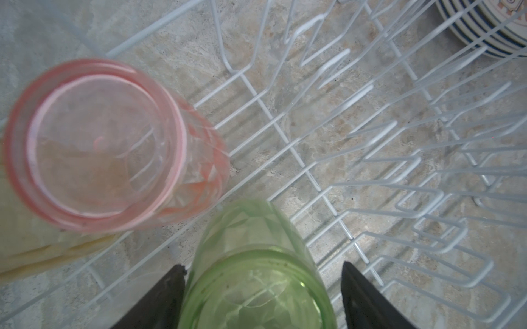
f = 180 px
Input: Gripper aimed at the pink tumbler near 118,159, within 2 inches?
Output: no
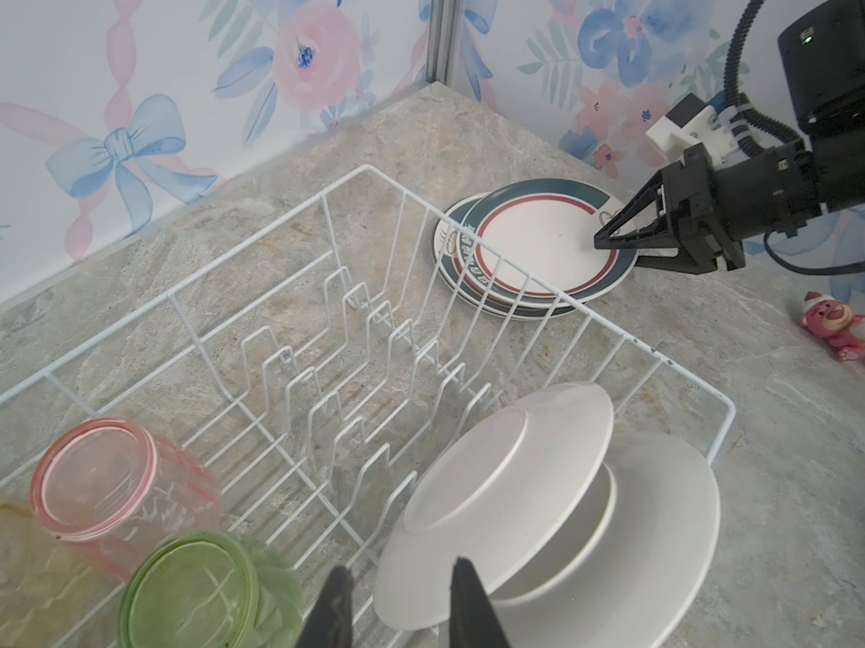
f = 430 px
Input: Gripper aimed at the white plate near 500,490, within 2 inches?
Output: no
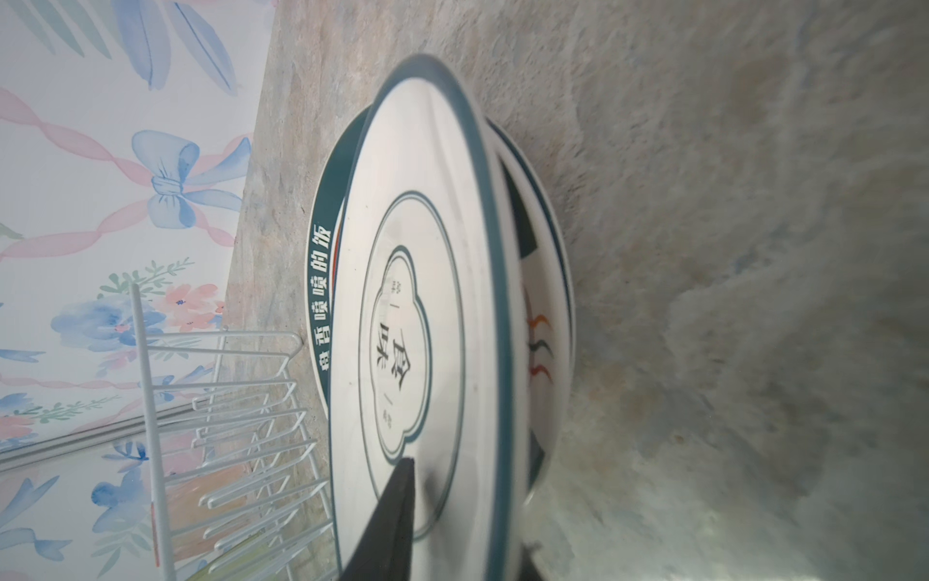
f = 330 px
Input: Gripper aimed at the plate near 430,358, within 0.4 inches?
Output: no
